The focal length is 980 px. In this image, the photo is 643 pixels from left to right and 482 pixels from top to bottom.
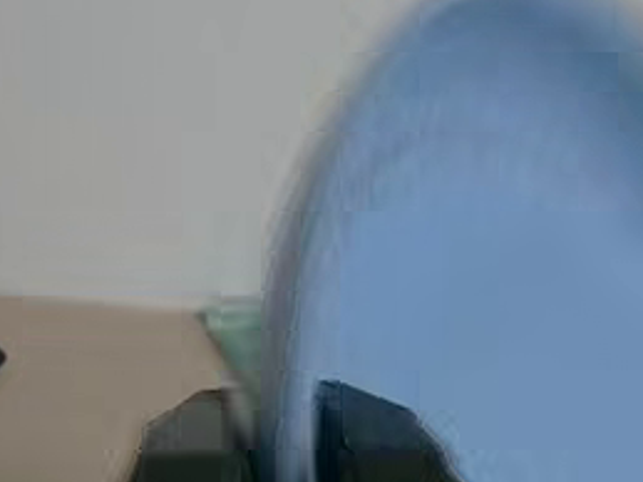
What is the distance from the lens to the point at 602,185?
0.612ft

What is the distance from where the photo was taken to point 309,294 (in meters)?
0.096

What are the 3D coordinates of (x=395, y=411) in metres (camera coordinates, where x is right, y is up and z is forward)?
(0.006, -0.014, 0.083)

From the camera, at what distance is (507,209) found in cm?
16.4

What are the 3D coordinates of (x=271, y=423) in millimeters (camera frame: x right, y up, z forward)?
(-4, -15, 82)

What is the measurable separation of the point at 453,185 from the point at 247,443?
0.082 metres

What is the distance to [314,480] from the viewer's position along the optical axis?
79 mm

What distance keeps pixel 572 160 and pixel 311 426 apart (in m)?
0.112

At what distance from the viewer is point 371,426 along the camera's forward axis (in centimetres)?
8.0

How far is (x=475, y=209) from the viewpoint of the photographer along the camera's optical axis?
6.14 inches

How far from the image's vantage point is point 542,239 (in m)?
0.170

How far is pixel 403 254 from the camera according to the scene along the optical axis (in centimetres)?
13.8

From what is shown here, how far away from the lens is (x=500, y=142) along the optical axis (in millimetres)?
165

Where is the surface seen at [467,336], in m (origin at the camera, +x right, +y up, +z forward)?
(0.021, -0.014, 0.147)
